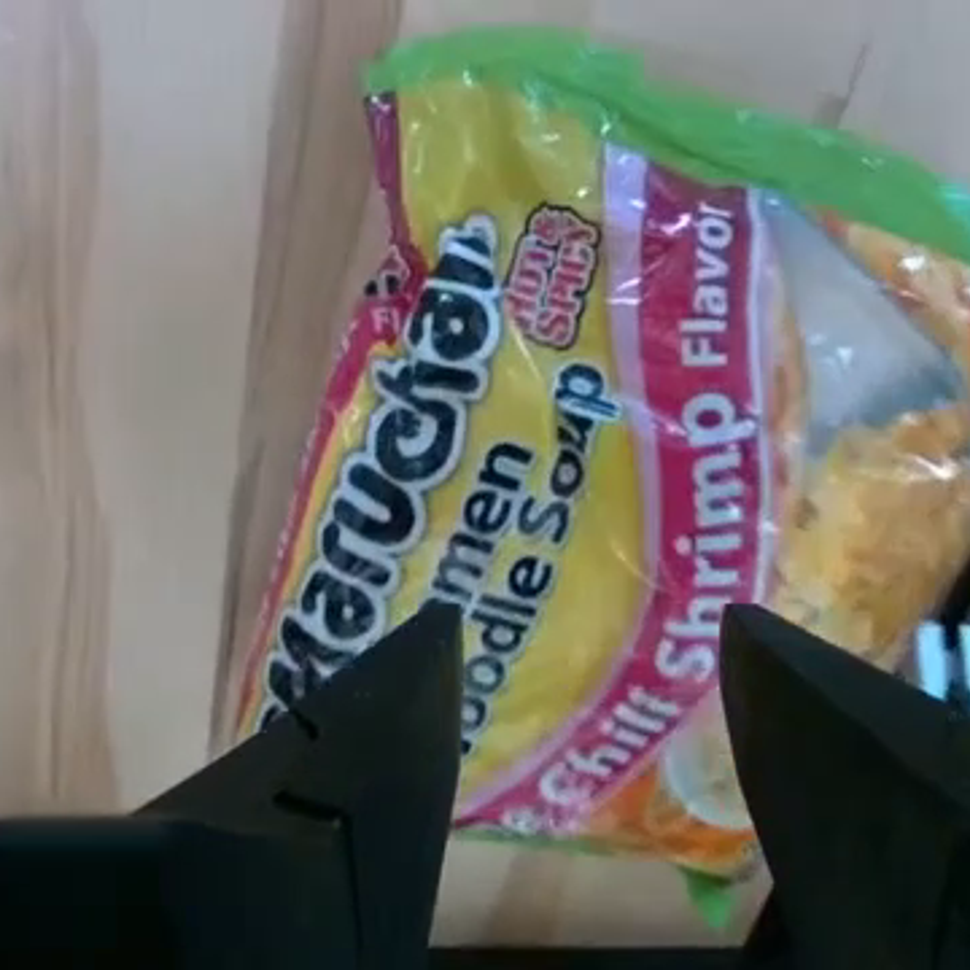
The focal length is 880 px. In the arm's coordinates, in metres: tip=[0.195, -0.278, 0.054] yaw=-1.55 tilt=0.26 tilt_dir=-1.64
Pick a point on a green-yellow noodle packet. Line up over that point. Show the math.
Green-yellow noodle packet: at (691, 462)
Spot straight below the gripper: (557, 591)
Error right in the picture ≈ 0.017 m
Error up in the picture ≈ 0.019 m
Picture right, in the arm's axes = (cos(yaw), sin(yaw)) = (cos(-1.55), sin(-1.55)) = (0.021, -1.000)
Picture up, in the arm's axes = (-sin(yaw), cos(yaw)) = (1.000, 0.021)
Move = error right × picture right + error up × picture up = 0.017 × (0.021, -1.000) + 0.019 × (1.000, 0.021) = (0.019, -0.017) m
Goal = tip + move = (0.195, -0.278) + (0.019, -0.017) = (0.214, -0.295) m
Distance to move = √(0.019² + (-0.017)²) = 0.025 m
Lined up already (within 0.02 m)? 0.025 ≥ 0.02, so no
